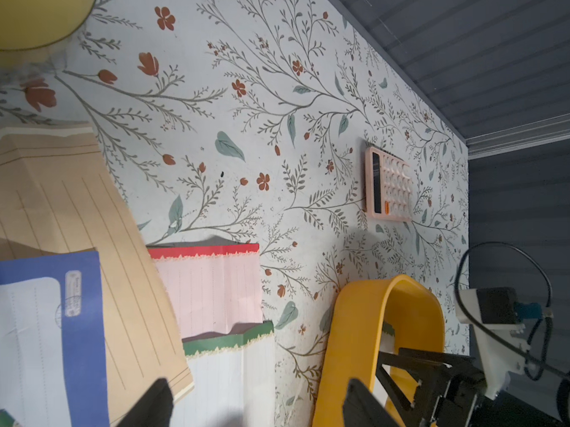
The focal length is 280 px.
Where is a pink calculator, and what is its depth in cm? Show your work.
Position in the image: (390, 185)
Opposite edges: (389, 154), (389, 219)
Size in the image = 219 - 154 = 65 px
True size ≈ 8.6 cm
Distance = focal length * true size / size in the image = 280 * 8.6 / 65 = 37.0 cm
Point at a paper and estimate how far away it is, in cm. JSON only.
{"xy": [210, 277], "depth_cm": 22.3}
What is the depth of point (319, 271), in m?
0.31
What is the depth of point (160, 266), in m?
0.20
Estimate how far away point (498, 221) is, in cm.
66.9
